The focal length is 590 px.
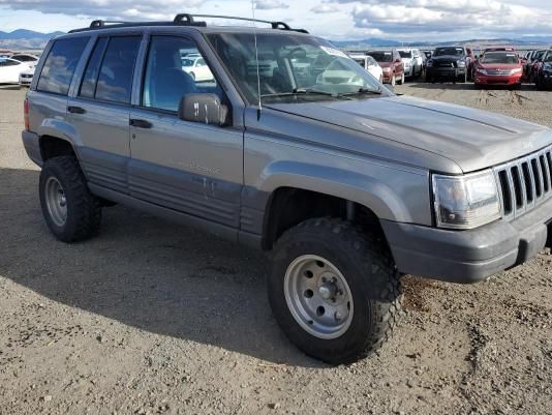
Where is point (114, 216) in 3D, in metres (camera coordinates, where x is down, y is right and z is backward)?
(0.10, -1.73, -6.37)

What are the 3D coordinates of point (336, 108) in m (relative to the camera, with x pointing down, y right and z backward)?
(-0.62, 0.38, -3.67)

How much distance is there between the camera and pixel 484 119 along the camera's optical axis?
3.83 metres

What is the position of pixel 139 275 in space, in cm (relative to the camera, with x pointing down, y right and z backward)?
(55, -110, -476)

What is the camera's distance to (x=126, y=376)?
3.31 m

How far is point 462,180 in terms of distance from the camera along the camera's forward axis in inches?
114

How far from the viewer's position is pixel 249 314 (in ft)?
13.3

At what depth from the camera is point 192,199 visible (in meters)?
4.10

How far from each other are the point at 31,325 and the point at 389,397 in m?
2.36

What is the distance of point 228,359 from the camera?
11.4 feet

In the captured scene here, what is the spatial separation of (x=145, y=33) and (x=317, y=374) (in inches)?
111

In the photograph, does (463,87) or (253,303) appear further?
(463,87)

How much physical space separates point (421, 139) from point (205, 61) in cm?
160

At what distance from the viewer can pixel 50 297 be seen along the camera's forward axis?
4367 millimetres

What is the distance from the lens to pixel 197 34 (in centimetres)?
404

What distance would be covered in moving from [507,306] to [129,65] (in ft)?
10.9

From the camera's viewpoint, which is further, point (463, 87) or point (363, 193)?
point (463, 87)

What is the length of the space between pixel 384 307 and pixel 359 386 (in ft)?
1.47

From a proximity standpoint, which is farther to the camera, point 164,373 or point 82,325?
point 82,325

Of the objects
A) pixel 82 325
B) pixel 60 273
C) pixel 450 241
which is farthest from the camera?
pixel 60 273

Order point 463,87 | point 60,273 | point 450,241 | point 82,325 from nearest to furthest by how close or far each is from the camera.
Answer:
point 450,241
point 82,325
point 60,273
point 463,87

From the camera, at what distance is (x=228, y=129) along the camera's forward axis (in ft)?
12.3

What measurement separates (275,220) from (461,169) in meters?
1.24
